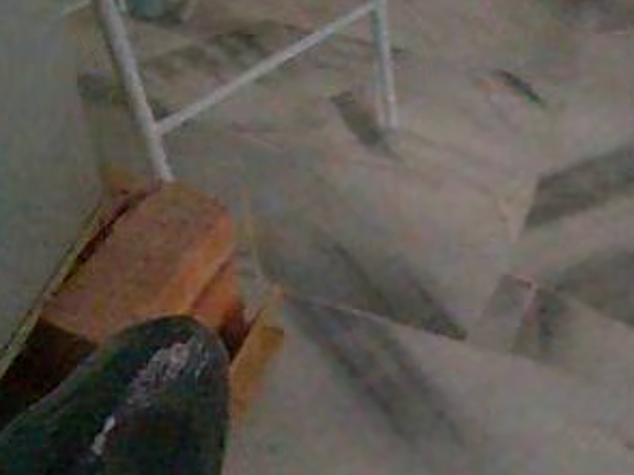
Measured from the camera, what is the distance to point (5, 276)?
687 millimetres

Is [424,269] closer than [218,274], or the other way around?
[218,274]

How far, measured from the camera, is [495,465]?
0.894 metres

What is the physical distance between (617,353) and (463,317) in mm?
192

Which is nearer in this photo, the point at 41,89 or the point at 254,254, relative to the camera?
the point at 41,89

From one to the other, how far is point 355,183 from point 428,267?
0.175 meters

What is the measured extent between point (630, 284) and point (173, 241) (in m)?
0.595

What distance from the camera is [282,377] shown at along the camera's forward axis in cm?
96.4

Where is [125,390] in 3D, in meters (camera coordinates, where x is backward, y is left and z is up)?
(-0.081, 0.017, -0.014)

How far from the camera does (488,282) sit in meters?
1.079

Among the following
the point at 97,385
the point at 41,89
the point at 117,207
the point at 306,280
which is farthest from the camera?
the point at 306,280

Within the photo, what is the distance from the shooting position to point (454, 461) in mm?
896

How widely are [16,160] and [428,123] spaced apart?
0.743 m

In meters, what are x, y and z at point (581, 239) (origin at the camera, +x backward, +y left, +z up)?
(-1.146, -0.354, -0.002)

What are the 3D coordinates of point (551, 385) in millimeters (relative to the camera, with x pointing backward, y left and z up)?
(-970, -269, -170)

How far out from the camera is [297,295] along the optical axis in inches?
41.33

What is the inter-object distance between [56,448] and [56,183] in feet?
2.279

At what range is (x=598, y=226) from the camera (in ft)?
3.822

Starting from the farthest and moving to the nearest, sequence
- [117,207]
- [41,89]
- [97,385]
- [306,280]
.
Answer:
[306,280] → [117,207] → [41,89] → [97,385]

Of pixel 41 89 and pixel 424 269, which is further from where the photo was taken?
pixel 424 269

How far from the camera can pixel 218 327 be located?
90.8 cm

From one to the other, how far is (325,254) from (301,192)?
0.383 feet

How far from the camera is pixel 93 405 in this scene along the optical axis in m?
0.078
